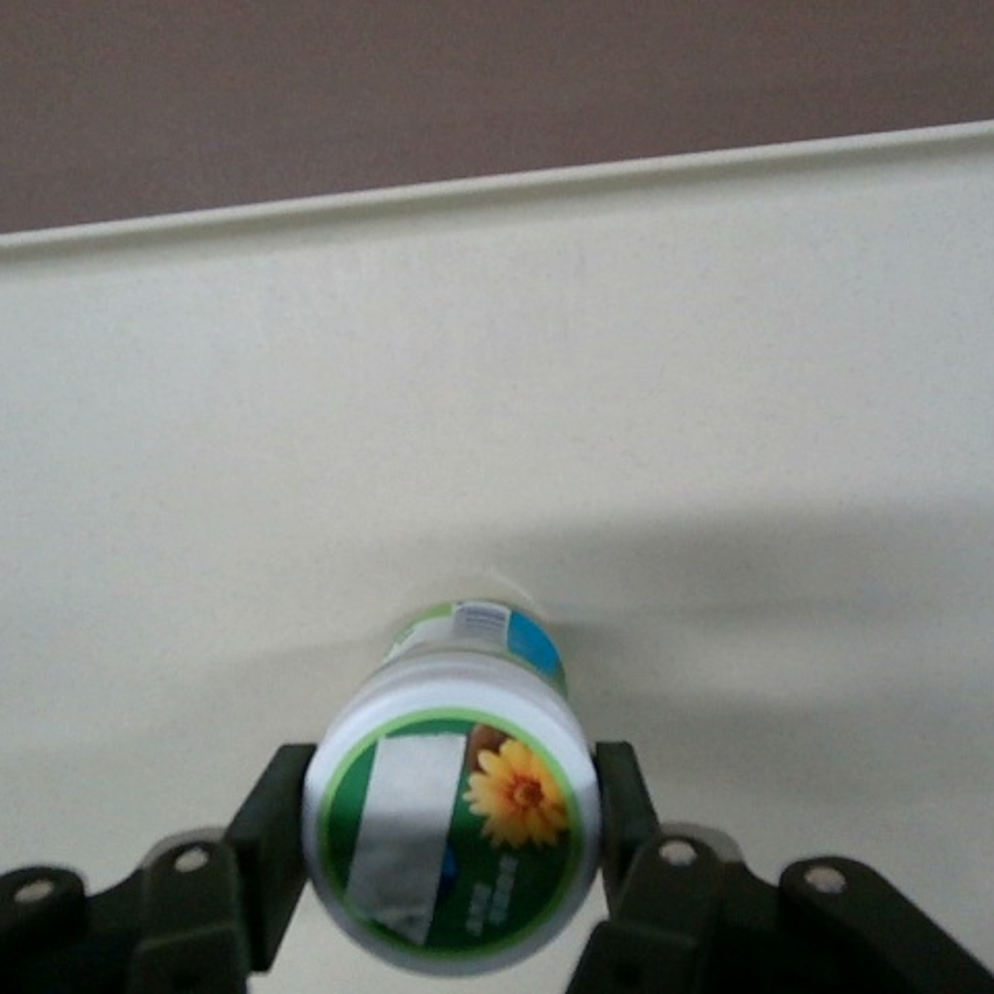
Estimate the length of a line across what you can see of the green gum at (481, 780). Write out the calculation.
True size ≈ 5.0 cm
Opposite edges: (300, 836), (589, 748)
Size in the image = sqrt((589 - 300)^2 + (836 - 748)^2) = 302 px
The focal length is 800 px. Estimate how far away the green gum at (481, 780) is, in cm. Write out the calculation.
Depth = focal length * true size / size in the image = 800 * 5.0 / 302 = 13.2 cm
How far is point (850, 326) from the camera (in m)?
0.213
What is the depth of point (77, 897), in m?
0.104
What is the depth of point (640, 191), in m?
0.212
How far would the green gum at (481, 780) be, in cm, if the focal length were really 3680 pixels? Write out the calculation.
Depth = focal length * true size / size in the image = 3680 * 5.0 / 302 = 60.9 cm
